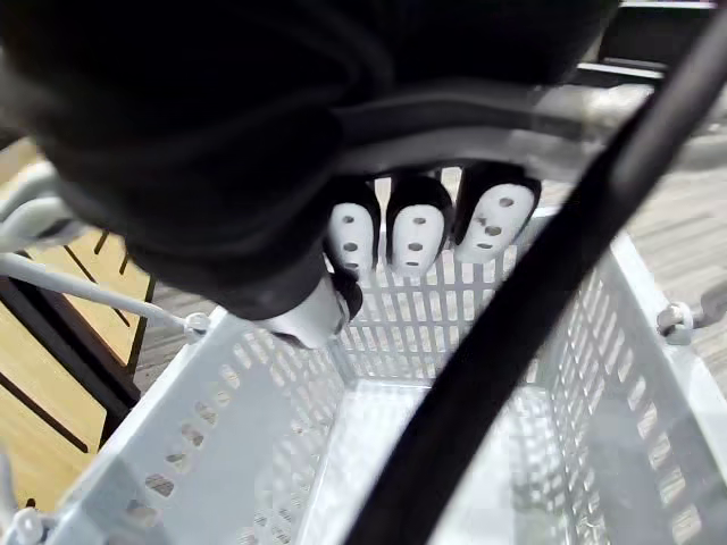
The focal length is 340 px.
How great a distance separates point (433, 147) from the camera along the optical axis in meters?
0.071

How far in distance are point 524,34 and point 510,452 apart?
1.183 ft

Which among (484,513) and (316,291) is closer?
(316,291)

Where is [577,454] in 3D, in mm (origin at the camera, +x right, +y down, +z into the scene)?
(157, 119, 241)

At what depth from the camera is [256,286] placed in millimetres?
72

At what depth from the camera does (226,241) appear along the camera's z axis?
62 mm

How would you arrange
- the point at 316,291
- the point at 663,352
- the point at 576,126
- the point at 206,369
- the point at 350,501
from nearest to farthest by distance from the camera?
the point at 576,126
the point at 316,291
the point at 663,352
the point at 206,369
the point at 350,501

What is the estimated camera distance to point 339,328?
10.9 cm

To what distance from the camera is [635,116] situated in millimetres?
56

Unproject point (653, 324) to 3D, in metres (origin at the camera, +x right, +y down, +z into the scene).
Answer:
(0.125, 0.016, 0.143)

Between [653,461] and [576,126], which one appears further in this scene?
[653,461]

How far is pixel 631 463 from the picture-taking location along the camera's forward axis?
0.161m

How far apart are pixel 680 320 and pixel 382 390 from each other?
29.6 centimetres

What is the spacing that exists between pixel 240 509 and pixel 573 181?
0.274 meters

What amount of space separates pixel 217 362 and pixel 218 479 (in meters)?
0.075

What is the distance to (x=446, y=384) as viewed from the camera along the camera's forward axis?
0.184ft

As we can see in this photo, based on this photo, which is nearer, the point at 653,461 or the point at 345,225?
the point at 345,225

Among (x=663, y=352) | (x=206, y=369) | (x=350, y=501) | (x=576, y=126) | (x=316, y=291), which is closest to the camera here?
(x=576, y=126)

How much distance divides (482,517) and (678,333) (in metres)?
0.233

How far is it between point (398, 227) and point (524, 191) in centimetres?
3.1

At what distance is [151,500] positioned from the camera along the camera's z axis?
6.95 inches

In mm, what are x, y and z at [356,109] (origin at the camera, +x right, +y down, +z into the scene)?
(0, -32, 63)

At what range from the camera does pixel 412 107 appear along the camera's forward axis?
6.4 centimetres
